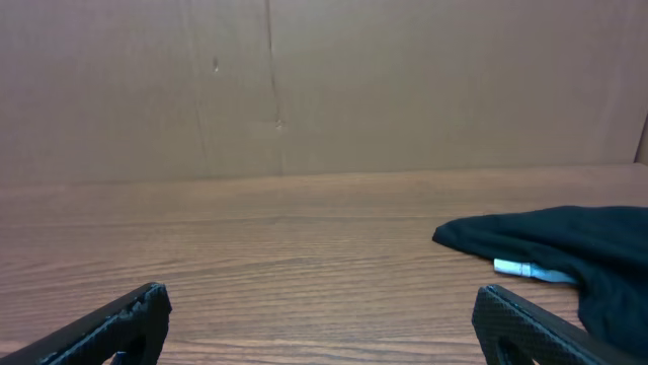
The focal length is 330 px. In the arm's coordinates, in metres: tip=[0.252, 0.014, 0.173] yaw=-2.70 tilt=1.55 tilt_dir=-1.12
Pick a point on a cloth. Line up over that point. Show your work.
Cloth: at (585, 242)
Where the gripper would land: below the image
Gap right in the image ≈ 0.263 m
Gap up in the image ≈ 0.208 m
Image right, in the arm's axes = (cos(yaw), sin(yaw)) = (cos(-2.70), sin(-2.70)) = (-0.904, -0.427)
Image up, in the arm's axes = (-sin(yaw), cos(yaw)) = (0.427, -0.904)
Move = gap right × image right + gap up × image up = 0.263 × (-0.904, -0.427) + 0.208 × (0.427, -0.904) = (-0.149, -0.300) m
Goal = tip + move = (0.252, 0.014) + (-0.149, -0.300) = (0.103, -0.286) m
Length of the move = √((-0.149)² + (-0.300)²) = 0.335 m
Lined up before moving (within 0.02 m)? 0.335 ≥ 0.02, so no
